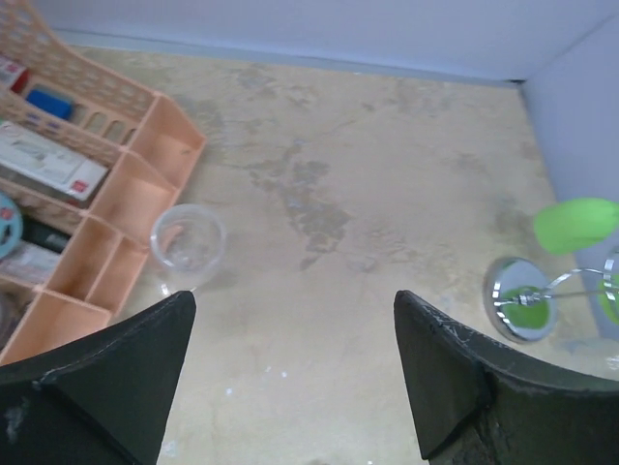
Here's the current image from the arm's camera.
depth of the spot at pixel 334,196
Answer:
Roughly 58.0 cm.
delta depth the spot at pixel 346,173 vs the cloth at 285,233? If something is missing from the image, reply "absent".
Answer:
absent
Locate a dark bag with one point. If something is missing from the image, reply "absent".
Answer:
absent
